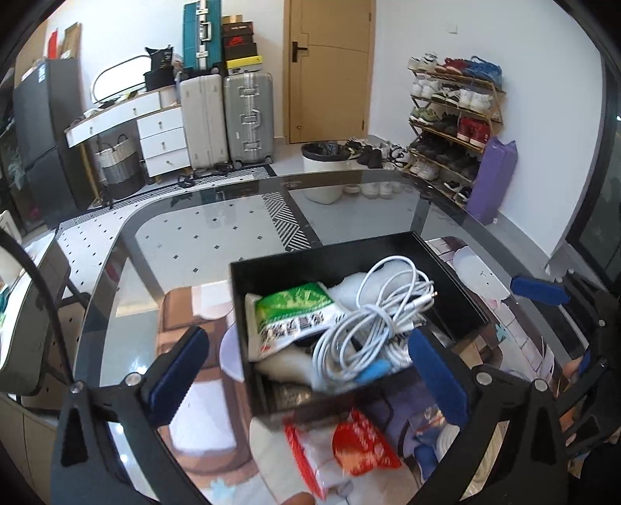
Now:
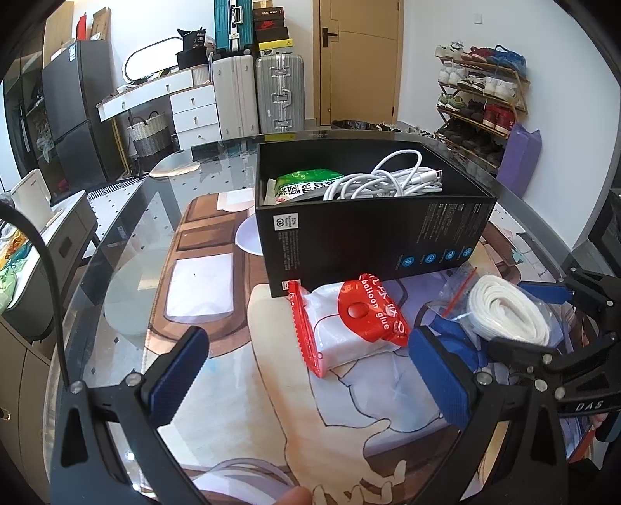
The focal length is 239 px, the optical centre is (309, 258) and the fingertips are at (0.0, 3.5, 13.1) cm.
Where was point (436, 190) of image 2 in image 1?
[428, 308]
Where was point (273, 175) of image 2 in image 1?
[251, 287]
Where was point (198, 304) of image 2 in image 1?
[202, 440]
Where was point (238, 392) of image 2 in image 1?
out of view
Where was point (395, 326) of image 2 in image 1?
[382, 461]
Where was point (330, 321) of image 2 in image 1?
[328, 467]
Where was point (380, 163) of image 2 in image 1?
[368, 274]
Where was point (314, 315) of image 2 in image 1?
[313, 460]
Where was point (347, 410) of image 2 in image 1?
out of view
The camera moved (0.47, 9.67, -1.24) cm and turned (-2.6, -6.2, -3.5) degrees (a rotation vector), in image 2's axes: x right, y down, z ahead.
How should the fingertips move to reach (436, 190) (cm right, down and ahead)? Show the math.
In image 1: (428, 308)
Lens distortion: too large to triangulate
Depth by eye ≈ 17.6 cm
Right of the camera ≈ 10.7 cm
Down from the camera ≈ -5.7 cm
From the fingertips = (right, down, depth) − fingertips = (10.7, -5.7, 17.6) − (0.0, 3.5, 13.1) = (10.7, -9.2, 4.5) cm
Between the fingers? no
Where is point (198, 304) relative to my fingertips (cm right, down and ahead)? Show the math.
In image 1: (202, 440)
Lens distortion: too large to triangulate
Depth by eye ≈ 16.2 cm
Right of the camera ≈ -8.3 cm
Down from the camera ≈ 3.4 cm
From the fingertips = (right, down, depth) − fingertips = (-8.3, 3.4, 16.2) − (0.0, 3.5, 13.1) = (-8.3, -0.1, 3.1) cm
Between the fingers? no
